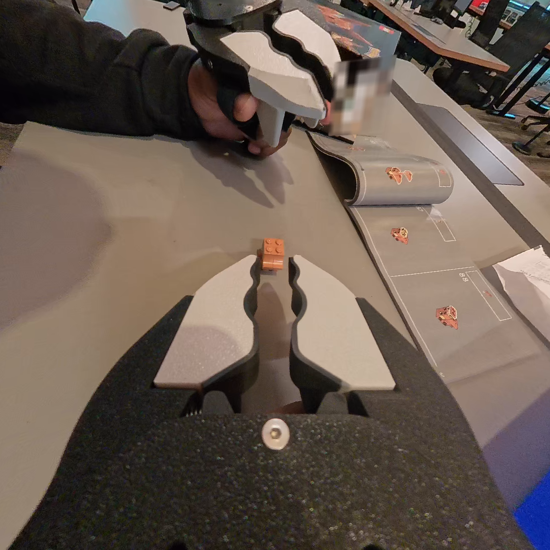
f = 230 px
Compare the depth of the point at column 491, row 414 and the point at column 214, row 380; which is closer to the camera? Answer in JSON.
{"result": "point at column 214, row 380"}

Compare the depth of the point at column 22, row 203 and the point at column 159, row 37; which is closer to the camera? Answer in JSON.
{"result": "point at column 22, row 203"}

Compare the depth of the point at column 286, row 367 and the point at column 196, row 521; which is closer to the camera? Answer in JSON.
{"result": "point at column 196, row 521"}

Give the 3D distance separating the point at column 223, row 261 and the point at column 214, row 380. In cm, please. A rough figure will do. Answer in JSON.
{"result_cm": 14}

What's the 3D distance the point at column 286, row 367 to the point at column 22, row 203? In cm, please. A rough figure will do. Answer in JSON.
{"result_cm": 24}

